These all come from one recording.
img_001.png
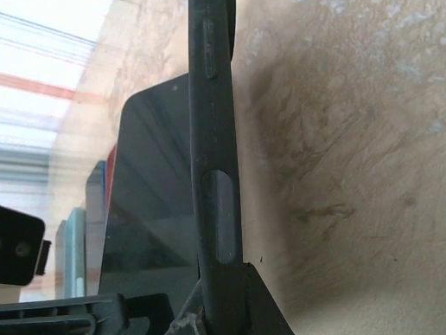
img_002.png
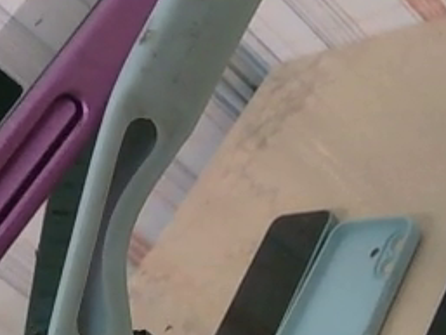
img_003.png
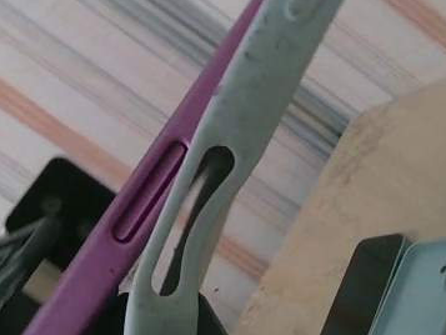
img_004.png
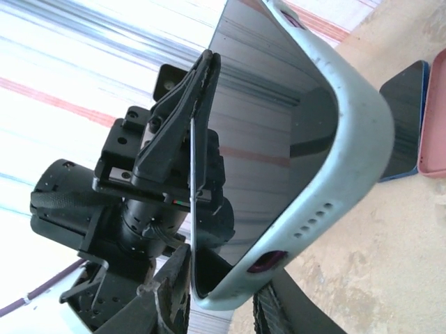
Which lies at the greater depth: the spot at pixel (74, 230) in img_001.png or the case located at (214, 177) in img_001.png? The spot at pixel (74, 230) in img_001.png
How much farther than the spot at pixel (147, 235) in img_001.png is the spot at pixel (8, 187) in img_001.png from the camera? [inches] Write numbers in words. Twenty-three inches
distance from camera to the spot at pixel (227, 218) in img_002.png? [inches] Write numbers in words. Twenty-seven inches
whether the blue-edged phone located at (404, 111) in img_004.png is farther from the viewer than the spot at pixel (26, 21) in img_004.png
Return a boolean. False
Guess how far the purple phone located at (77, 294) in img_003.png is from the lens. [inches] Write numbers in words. Four inches
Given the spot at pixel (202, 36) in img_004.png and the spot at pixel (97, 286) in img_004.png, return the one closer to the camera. The spot at pixel (97, 286) in img_004.png
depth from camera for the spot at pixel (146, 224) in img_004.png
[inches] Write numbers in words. Nine inches
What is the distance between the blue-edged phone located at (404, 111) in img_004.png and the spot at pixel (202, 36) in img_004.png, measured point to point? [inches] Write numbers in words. Twenty-two inches
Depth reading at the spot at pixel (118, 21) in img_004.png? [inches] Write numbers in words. Thirty inches
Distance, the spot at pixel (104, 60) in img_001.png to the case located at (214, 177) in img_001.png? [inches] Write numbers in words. Fifteen inches
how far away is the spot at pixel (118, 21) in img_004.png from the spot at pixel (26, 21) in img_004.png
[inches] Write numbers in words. Ten inches
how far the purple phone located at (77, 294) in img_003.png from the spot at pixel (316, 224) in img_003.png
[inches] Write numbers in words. Twenty-four inches
